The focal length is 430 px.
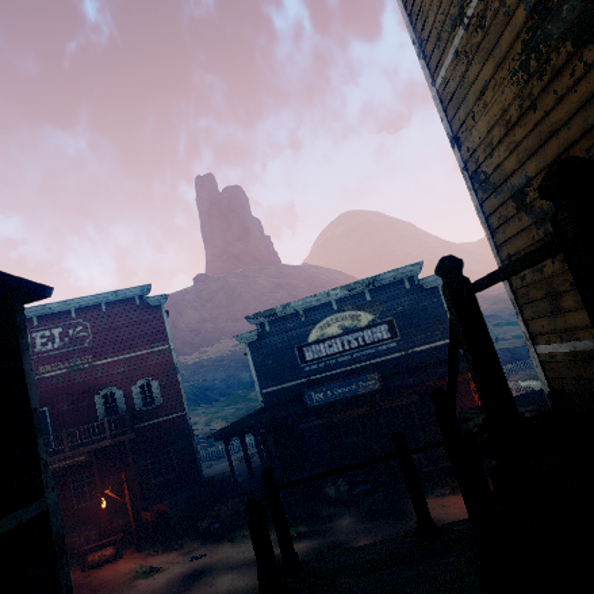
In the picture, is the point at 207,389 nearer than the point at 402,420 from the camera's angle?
No

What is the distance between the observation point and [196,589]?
1315cm

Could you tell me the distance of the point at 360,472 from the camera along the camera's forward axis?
1853 centimetres

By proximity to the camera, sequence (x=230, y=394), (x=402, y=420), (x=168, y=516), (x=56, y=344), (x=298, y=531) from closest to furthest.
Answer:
(x=298, y=531)
(x=168, y=516)
(x=402, y=420)
(x=56, y=344)
(x=230, y=394)

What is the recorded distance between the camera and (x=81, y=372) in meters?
23.6

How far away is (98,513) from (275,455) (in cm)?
1070

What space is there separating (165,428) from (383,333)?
1334 centimetres

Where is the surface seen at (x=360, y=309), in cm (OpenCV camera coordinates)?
(307, 64, 2145)

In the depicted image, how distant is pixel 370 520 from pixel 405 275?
1089cm

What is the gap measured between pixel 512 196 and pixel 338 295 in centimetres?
1612

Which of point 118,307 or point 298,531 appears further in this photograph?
point 118,307

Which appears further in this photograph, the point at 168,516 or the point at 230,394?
the point at 230,394

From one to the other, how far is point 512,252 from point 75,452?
2081cm

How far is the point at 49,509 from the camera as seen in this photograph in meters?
3.88

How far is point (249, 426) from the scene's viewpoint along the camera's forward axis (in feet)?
64.2

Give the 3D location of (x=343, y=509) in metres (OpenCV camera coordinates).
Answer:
(1.75, 8.28, 16.89)

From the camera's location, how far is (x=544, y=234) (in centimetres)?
503

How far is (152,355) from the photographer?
25.0 metres

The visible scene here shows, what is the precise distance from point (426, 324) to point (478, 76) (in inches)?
643

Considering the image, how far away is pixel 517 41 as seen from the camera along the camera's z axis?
4577mm

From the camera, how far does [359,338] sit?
21.3 metres

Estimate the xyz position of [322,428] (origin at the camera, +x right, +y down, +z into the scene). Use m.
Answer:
(1.11, 5.88, 19.34)

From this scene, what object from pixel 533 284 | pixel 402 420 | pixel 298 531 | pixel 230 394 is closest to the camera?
pixel 533 284
